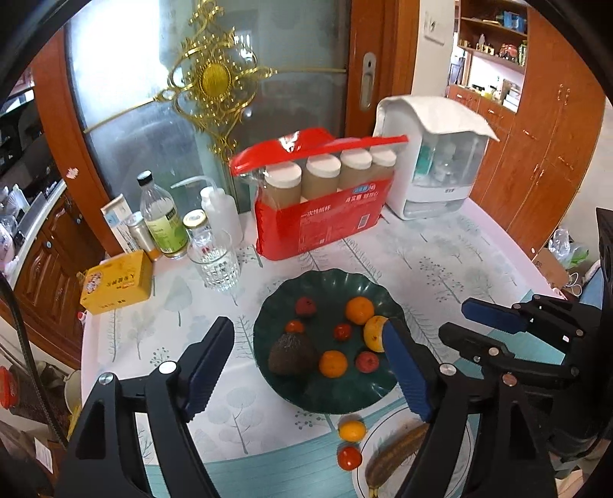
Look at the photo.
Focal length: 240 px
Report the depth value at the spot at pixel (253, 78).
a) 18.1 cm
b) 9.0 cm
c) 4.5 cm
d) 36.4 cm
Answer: d
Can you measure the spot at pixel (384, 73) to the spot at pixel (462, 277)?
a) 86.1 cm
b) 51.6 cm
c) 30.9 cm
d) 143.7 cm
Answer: b
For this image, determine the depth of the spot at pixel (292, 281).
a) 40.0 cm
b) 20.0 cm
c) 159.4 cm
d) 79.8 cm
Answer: a
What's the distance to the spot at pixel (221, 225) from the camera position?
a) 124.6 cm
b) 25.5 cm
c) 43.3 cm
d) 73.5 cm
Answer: c
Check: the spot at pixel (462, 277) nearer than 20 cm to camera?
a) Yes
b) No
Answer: b
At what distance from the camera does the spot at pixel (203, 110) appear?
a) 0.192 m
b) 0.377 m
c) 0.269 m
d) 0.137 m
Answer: b
